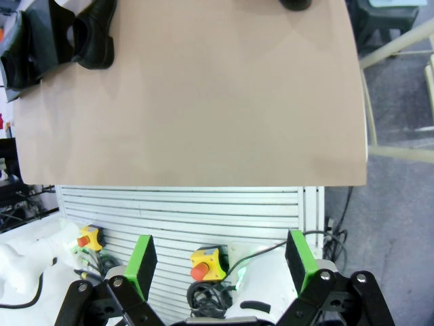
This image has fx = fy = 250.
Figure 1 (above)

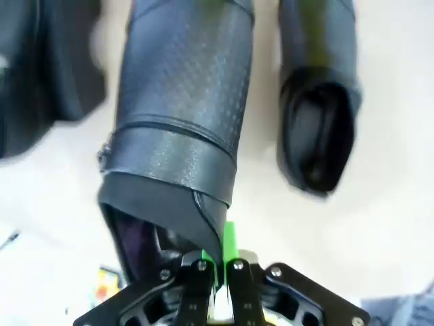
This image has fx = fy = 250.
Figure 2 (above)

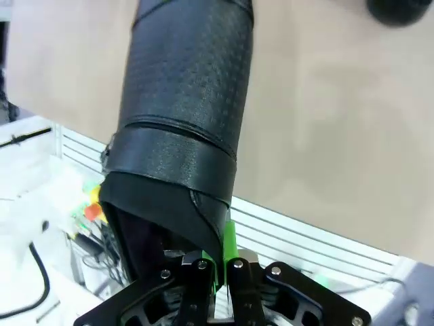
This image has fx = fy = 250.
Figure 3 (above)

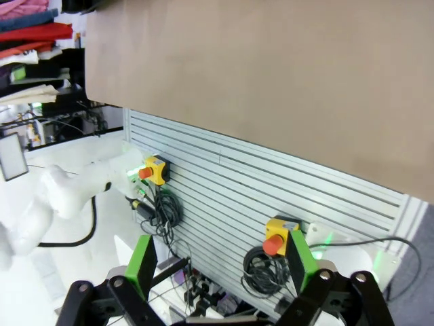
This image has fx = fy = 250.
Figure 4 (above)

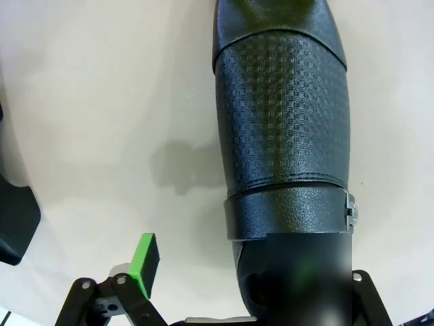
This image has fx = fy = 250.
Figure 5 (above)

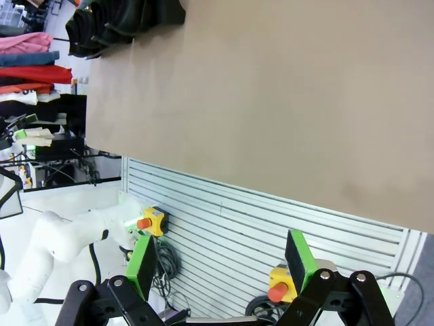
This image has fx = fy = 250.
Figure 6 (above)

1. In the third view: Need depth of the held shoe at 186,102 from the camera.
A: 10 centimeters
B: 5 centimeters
A
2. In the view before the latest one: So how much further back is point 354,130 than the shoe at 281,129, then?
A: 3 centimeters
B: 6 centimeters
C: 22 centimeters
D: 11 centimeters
B
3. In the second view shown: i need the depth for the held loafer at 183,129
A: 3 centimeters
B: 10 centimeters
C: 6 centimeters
B
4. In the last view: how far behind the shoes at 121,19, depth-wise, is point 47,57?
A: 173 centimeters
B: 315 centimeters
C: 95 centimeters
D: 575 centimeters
C
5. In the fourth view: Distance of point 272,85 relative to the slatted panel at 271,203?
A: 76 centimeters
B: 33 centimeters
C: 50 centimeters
B
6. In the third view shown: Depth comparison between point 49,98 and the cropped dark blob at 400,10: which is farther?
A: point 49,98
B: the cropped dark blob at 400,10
A
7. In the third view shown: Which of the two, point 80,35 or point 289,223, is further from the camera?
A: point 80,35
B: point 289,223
B
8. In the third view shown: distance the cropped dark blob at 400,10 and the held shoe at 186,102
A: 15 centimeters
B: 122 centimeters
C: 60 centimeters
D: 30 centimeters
D
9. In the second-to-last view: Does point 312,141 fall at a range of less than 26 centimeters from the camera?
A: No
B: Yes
B
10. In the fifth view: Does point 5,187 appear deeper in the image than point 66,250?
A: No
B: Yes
A
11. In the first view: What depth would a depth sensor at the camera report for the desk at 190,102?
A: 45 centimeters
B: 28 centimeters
A
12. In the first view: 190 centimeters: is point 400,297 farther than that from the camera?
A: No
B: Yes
A
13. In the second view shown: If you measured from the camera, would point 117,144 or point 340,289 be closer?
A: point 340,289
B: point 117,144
B
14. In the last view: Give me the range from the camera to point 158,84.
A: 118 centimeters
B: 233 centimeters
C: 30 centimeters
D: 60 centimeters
D
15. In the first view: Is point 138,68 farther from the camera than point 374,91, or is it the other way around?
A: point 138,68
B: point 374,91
B
